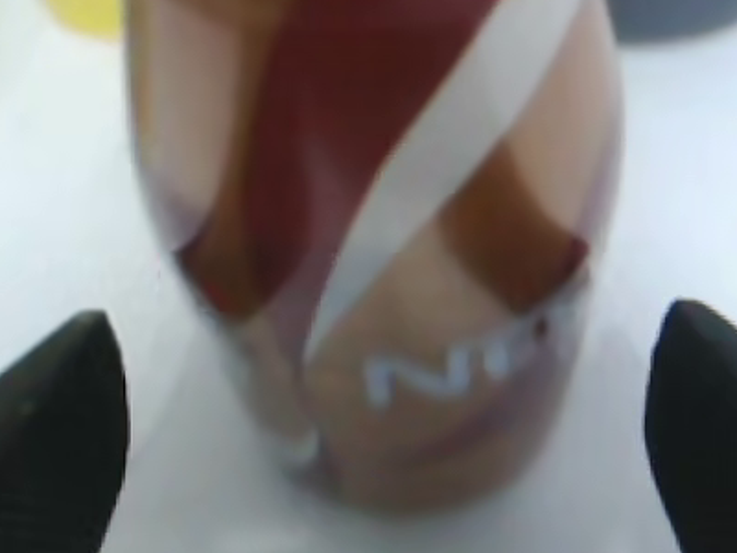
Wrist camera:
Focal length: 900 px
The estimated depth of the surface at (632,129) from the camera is 18.1 cm.
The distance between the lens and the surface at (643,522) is 14.6 cm.
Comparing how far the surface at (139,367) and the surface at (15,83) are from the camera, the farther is the surface at (15,83).
